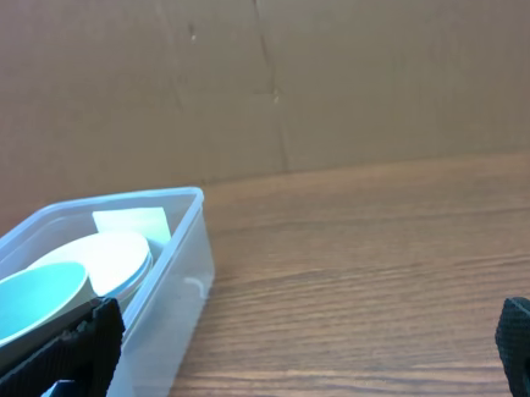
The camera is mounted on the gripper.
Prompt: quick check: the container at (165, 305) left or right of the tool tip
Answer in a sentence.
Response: I'm going with left.

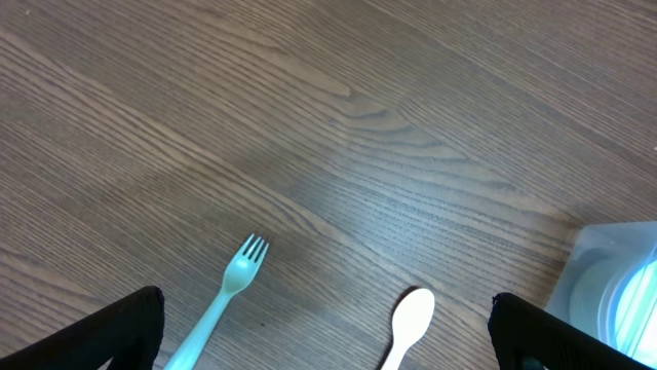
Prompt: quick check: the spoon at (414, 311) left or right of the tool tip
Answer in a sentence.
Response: I'm going with right.

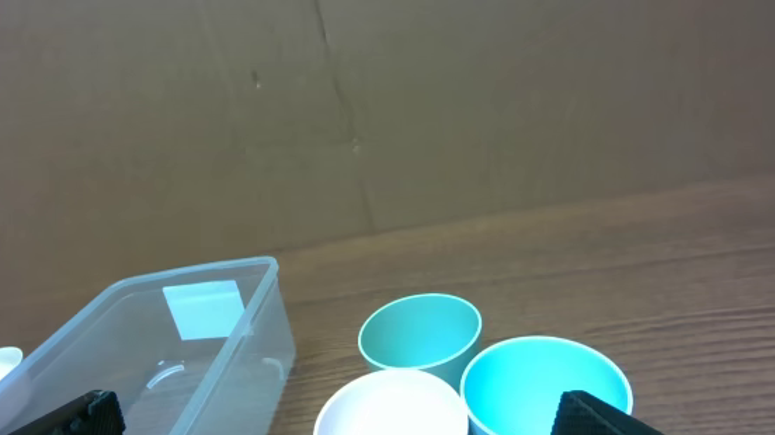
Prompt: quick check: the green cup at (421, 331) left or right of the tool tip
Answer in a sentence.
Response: I'm going with right.

